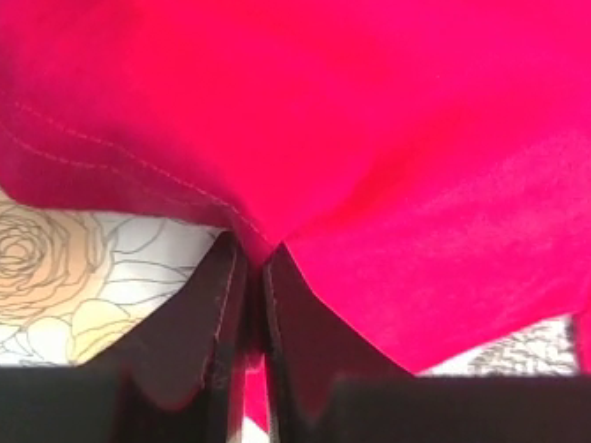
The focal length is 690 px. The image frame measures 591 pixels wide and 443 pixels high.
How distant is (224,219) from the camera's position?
0.148 meters

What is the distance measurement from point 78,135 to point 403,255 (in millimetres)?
83

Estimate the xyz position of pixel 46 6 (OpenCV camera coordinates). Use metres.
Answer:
(-0.046, -0.040, 0.124)

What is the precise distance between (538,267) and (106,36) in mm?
127

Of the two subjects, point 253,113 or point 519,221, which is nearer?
point 253,113

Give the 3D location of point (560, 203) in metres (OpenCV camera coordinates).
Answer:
(0.067, -0.005, 0.181)

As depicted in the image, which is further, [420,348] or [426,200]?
[420,348]

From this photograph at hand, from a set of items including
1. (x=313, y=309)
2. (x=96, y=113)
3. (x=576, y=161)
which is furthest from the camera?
(x=576, y=161)

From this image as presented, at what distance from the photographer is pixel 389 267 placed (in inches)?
6.82

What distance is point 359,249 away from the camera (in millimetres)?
166

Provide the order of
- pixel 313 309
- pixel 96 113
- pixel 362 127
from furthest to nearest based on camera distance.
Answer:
1. pixel 362 127
2. pixel 96 113
3. pixel 313 309

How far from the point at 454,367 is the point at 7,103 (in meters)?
0.141

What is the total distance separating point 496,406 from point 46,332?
0.492ft

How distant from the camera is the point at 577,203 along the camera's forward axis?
7.22 inches

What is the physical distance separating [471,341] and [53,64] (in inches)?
5.28

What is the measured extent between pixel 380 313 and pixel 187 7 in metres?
0.092

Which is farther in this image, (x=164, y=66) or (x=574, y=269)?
(x=574, y=269)

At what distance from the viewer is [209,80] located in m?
0.138

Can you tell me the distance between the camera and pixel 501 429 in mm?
33

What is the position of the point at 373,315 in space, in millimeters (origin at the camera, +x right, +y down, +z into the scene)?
(20, 24, 180)

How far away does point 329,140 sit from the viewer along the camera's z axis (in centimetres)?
15.0

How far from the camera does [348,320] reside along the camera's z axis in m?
0.179

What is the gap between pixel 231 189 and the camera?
0.474 ft
